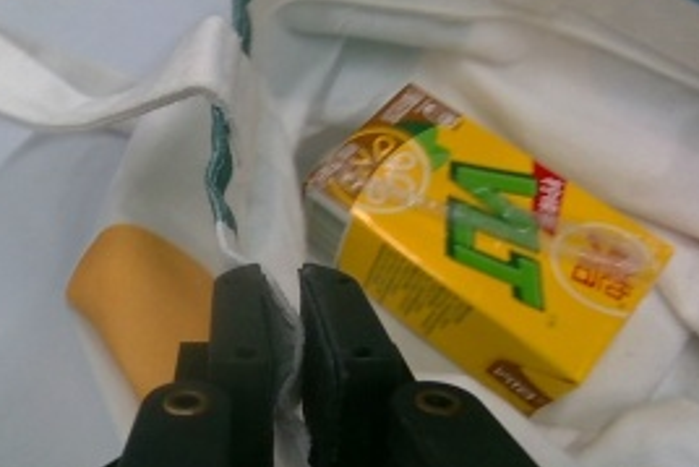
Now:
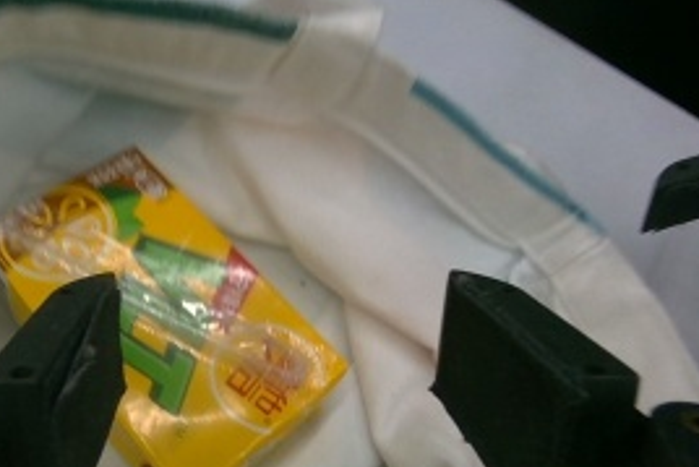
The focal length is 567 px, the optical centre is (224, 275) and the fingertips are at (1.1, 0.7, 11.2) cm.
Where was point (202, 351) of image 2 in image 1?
[541, 254]
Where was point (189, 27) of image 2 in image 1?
out of view
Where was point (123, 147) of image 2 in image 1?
[402, 86]
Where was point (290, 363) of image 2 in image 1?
[621, 255]
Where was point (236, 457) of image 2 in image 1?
[604, 339]
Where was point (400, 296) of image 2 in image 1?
[666, 197]
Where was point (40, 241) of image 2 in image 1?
[367, 179]
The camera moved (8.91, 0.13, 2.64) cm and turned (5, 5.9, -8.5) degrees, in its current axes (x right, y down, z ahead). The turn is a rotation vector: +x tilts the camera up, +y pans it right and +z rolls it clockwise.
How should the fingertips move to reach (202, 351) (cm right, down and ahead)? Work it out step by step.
In image 1: (541, 254)
Lens distortion: small
With the camera's turn undone = (541, 254) rotated by (-5, -5.9, 8.5) degrees = (466, 344)
Disparity in x = 466 - 202 = 264 px
Pixels from centre = 466 - 224 = 242 px
Depth = (focal length * move right - pixels from centre * move ahead) / disparity = (567 * 8.91 - 242 * 2.64) / 264 = (5051.97 - 638.88) / 264 = 4413.09 / 264 = 16.7 cm
Right of the camera = (x - centre x) * depth / focal length = (202 - 224) * 16.7 / 567 = -0.6 cm
Down from the camera = (y - centre y) * depth / focal length = (351 - 275) * 16.7 / 567 = 2.2 cm
From the fingertips = (right, down, depth) - fingertips = (-0.6, 2.2, 16.7) - (1.1, 0.7, 11.2) = (-1.7, 1.5, 5.5) cm
Would the fingertips close on that exact spot? no
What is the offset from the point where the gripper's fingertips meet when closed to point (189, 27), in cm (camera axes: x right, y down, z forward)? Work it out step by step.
In image 1: out of view, so can't triangulate
Depth: about 16.6 cm
Right of the camera = (x - centre x) * depth / focal length = (189 - 224) * 16.6 / 567 = -1.0 cm
Down from the camera = (y - centre y) * depth / focal length = (27 - 275) * 16.6 / 567 = -7.3 cm
From the fingertips = (right, down, depth) - fingertips = (-1.0, -7.3, 16.6) - (1.1, 0.7, 11.2) = (-2.1, -8.0, 5.4) cm
Would the fingertips close on that exact spot? no
